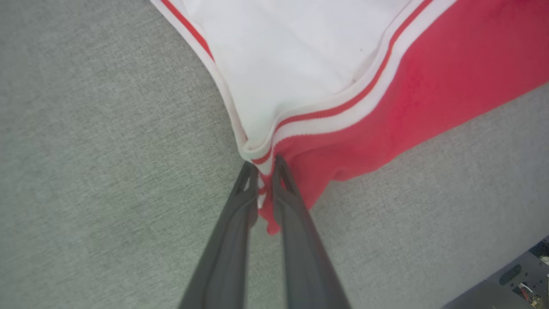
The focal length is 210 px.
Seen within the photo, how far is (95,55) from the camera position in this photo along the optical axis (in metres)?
0.113

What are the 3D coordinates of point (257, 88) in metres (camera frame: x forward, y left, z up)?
(0.117, 0.009, 0.033)

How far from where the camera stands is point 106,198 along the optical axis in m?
0.115

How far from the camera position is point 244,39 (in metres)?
0.116

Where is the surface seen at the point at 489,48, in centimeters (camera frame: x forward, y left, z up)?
(12.7, -14.1, 6.5)

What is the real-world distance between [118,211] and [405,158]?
0.174 metres

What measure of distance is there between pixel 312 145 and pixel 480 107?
4.61 inches

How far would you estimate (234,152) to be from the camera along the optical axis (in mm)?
120

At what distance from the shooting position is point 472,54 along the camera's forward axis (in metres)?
0.127

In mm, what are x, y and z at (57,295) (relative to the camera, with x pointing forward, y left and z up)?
(116, 132, -90)

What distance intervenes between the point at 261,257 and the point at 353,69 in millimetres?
126

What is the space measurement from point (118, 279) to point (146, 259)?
22mm

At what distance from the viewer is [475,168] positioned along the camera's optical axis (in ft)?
0.454

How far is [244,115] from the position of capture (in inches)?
4.52

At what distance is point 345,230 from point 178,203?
102 millimetres

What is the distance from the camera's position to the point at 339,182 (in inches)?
5.02

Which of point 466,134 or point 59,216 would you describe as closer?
point 59,216

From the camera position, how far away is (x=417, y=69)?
0.405 ft

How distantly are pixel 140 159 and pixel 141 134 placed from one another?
0.014 meters

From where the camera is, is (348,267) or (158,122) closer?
(158,122)
